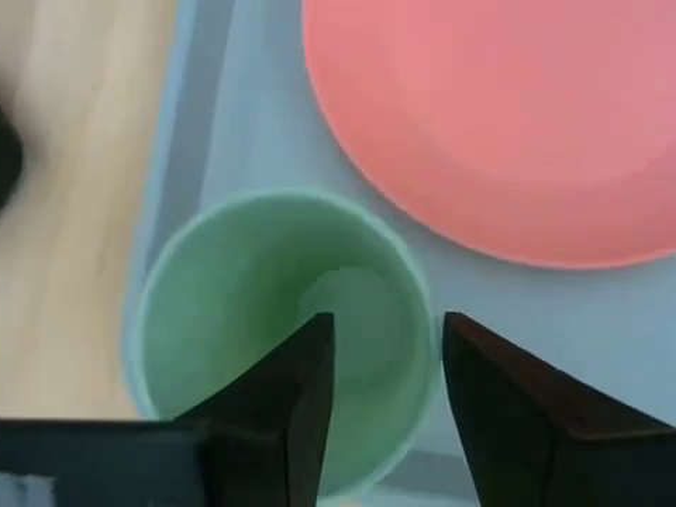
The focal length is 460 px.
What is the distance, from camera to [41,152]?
258 millimetres

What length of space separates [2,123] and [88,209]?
59mm

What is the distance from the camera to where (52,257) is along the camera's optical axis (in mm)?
247

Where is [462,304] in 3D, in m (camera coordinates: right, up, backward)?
(0.062, -0.026, -0.227)

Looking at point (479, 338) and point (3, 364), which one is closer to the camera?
point (479, 338)

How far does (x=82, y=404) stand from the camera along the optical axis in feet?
0.760

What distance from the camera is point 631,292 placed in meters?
0.223

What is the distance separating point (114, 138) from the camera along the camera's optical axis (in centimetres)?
25.7

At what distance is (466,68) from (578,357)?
161 mm

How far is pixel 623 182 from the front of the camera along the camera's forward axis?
0.229 m

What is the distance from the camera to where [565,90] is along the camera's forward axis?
242mm

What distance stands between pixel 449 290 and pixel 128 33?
236mm

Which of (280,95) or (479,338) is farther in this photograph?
(280,95)

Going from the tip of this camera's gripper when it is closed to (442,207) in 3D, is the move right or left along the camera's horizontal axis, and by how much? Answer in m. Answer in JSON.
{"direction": "right", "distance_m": 0.039}

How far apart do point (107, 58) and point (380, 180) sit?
0.181 m

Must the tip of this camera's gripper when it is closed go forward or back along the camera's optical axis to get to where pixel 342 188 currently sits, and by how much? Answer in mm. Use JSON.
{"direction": "forward", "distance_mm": 133}

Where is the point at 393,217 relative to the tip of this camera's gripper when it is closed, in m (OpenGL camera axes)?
(0.018, 0.039, -0.130)

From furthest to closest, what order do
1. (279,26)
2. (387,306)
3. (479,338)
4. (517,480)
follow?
(279,26)
(387,306)
(479,338)
(517,480)

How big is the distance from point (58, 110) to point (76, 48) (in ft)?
0.130

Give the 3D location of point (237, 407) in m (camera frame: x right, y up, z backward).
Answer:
(-0.014, -0.021, -0.063)

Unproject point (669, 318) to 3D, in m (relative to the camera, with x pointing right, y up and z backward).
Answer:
(0.163, -0.032, -0.220)

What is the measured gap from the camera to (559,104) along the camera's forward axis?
240 millimetres

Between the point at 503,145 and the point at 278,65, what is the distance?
5.18 inches

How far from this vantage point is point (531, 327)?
0.223 m

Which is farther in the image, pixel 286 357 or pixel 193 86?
pixel 193 86

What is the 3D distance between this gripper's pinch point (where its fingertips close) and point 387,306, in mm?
102

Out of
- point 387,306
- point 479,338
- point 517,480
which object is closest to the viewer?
point 517,480
